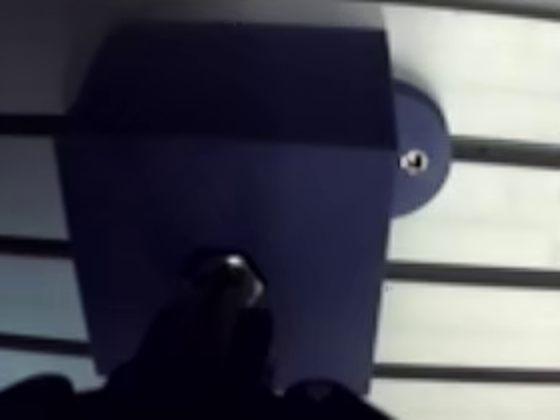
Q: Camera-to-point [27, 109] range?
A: 0.238 metres.
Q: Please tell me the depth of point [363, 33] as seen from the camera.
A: 0.210 metres.
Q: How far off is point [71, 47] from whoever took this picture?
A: 0.225 metres.
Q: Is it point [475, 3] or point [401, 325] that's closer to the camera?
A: Point [475, 3].
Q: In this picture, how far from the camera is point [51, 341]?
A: 0.304 metres.
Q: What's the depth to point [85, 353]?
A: 0.302 metres.
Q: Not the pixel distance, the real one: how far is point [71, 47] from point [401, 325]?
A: 0.151 metres.
